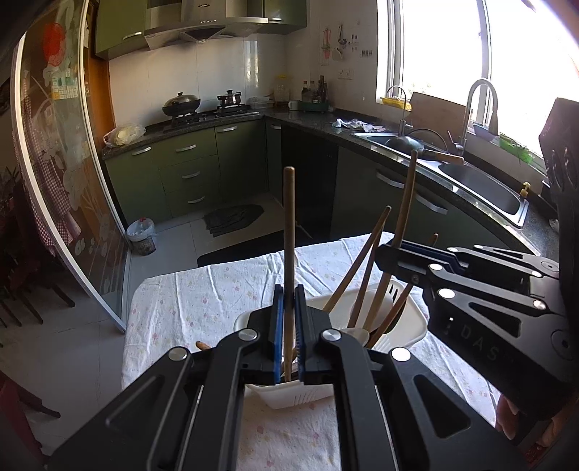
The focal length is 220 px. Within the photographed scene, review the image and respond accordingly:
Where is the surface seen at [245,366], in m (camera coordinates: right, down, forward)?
(-0.015, 0.046, 0.069)

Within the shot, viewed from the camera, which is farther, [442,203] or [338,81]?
[338,81]

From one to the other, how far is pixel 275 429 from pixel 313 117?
156.0 centimetres

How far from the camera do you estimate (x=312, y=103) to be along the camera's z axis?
4.985 feet

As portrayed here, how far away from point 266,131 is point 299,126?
0.548m

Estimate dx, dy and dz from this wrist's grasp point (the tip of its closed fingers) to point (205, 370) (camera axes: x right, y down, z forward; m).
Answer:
(-0.029, 0.012, -0.065)

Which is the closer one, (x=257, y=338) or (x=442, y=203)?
(x=257, y=338)

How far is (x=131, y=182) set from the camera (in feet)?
4.335

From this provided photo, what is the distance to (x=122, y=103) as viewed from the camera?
1.290 meters

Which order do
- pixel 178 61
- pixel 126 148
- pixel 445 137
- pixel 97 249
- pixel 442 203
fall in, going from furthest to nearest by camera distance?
pixel 178 61
pixel 126 148
pixel 97 249
pixel 445 137
pixel 442 203

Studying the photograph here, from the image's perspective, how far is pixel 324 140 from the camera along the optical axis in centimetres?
100.8

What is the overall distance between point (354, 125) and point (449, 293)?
118.7cm

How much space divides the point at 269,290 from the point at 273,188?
1577mm

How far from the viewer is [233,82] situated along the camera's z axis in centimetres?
169.2

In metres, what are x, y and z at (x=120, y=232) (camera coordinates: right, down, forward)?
(-1.278, -0.037, 1.357)

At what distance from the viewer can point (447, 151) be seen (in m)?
0.772

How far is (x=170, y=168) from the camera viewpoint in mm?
1426

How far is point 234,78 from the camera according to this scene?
1672mm

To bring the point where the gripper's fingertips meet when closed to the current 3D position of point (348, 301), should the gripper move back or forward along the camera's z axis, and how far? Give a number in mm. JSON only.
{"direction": "forward", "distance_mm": 45}

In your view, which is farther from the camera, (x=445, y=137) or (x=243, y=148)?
(x=243, y=148)

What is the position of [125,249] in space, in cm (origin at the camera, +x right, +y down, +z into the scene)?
(-124.7, 8.9, 138.5)

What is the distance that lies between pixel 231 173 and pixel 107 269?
1169 millimetres

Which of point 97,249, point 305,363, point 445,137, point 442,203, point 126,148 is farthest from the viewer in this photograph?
point 126,148

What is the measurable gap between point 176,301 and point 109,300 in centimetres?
97.5

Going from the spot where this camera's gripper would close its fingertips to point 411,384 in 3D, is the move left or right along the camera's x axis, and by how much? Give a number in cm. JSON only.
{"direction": "right", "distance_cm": 3.9}

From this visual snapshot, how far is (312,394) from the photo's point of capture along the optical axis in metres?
0.176

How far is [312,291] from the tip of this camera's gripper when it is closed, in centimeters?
24.6
